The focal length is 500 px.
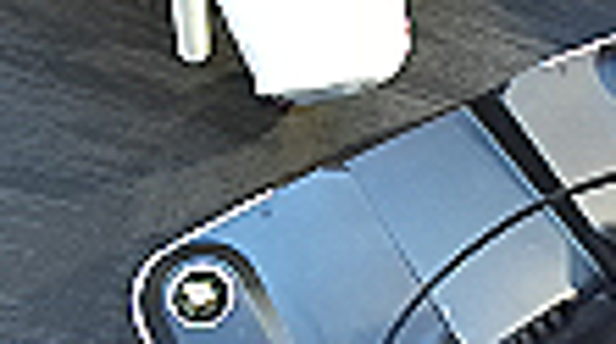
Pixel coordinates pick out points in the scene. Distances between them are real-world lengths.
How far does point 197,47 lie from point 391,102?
305 mm

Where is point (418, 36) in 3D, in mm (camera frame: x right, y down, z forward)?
(191, -231, 853)

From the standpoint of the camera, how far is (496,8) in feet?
2.95

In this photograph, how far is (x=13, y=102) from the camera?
28.04 inches

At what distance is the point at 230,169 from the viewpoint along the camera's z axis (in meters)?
0.73

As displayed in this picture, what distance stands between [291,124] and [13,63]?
376 millimetres

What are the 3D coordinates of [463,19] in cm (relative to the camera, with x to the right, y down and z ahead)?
(27.6, -27.0, 88.0)

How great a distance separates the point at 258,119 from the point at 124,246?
0.26 meters

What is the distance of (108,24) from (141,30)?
4.4 cm

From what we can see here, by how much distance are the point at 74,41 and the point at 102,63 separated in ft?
0.16

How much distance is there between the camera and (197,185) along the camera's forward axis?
0.72 metres

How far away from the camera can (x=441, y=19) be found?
0.87m

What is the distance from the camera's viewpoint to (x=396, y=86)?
32.31 inches

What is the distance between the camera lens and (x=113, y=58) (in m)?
0.75

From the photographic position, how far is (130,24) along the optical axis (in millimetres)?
770

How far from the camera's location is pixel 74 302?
65.3 cm

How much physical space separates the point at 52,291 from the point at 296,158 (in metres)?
0.36

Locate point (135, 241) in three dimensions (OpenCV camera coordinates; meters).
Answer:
(-0.226, 0.093, 0.686)
